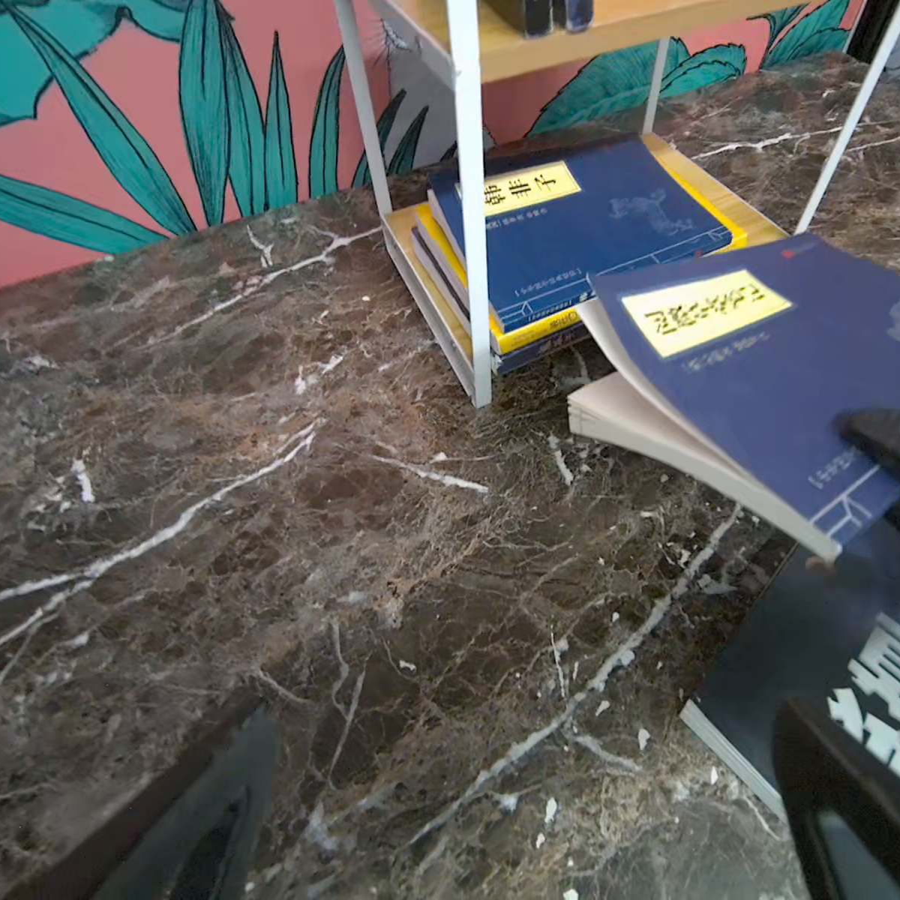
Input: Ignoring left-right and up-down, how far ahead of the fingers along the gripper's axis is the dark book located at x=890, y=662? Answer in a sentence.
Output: The dark book located at x=890, y=662 lies ahead of the gripper tips, along the gripper axis, by 11.4 cm.
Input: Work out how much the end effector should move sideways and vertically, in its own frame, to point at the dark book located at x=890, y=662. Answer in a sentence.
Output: The sideways and vertical offset from the gripper's axis to the dark book located at x=890, y=662 is 18.7 cm right and 12.0 cm down.
